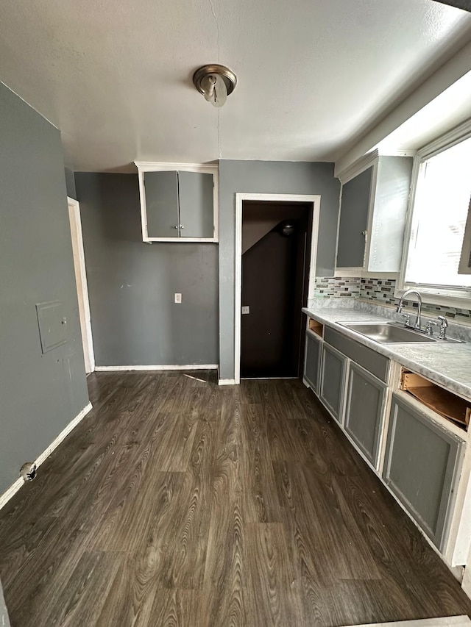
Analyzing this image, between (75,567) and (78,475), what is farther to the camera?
(78,475)

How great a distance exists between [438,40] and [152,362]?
3.61 meters

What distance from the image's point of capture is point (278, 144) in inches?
89.6

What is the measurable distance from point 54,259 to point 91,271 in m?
1.29

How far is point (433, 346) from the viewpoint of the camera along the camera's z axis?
1.54 meters

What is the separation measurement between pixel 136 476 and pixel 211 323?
1963mm

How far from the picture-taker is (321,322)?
7.83 ft

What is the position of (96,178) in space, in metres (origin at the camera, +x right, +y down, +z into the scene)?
(-1.64, -1.60, 2.99)

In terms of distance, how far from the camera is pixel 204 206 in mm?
2777

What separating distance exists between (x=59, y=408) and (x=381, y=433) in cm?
233

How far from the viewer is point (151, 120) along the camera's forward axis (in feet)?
6.27

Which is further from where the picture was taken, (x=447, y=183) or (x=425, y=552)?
(x=447, y=183)

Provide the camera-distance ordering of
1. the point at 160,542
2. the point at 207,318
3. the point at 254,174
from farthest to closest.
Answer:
the point at 207,318 → the point at 254,174 → the point at 160,542

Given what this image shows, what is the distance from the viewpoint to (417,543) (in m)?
1.30

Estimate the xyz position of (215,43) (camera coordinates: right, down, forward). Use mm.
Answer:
(-97, -1352, 1266)

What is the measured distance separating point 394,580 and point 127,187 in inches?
153

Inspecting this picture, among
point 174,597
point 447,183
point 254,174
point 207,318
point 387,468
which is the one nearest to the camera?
point 174,597

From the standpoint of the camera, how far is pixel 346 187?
2578 millimetres

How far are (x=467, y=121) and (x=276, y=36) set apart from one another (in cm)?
136

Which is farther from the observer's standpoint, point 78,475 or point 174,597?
point 78,475

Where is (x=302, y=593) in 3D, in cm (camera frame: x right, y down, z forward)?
(29, 121, 110)

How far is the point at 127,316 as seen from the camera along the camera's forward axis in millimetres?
3287

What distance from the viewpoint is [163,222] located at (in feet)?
9.14
